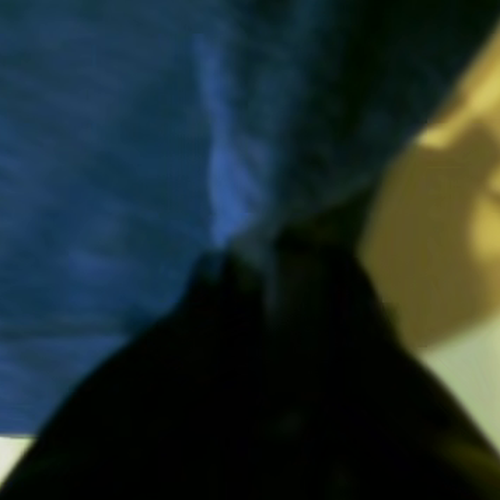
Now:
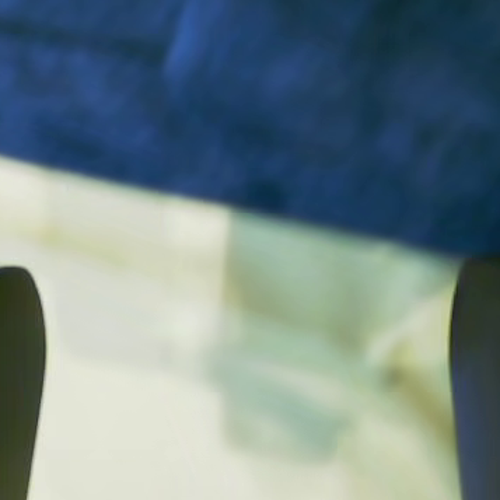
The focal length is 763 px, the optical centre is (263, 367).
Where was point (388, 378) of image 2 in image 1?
out of view
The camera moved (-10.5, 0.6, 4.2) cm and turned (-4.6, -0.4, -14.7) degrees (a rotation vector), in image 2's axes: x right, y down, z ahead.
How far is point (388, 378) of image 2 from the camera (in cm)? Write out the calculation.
In image 1: out of view, so can't triangulate
Estimated depth ≈ 18.7 cm
